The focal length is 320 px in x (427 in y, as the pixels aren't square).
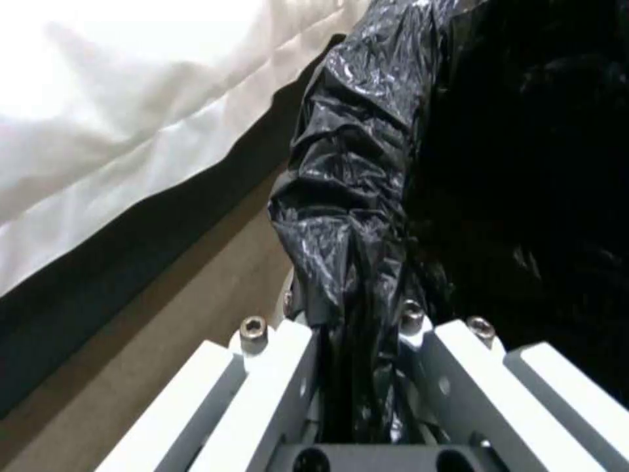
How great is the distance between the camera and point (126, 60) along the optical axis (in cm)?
19.4

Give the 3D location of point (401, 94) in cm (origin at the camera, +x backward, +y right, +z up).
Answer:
(-12.3, 3.4, 4.0)

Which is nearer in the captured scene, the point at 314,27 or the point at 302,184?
the point at 302,184

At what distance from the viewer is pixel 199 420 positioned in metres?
0.066

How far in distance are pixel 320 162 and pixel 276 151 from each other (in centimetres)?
38.8

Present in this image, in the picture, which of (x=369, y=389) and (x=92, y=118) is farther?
(x=92, y=118)

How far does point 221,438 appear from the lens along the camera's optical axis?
0.059 m

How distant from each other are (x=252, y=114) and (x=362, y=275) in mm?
265

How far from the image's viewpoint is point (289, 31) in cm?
32.5

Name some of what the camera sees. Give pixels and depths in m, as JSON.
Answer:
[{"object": "bunched liner", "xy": [354, 177], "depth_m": 0.107}]

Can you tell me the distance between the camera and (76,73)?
0.581 feet

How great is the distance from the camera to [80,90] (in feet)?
0.595

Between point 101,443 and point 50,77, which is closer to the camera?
point 50,77

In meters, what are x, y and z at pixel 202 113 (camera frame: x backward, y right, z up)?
(-0.260, -0.090, 0.073)

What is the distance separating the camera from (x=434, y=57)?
13.7 cm

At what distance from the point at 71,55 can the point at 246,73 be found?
14.0 centimetres

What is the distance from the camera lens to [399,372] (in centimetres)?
9.4
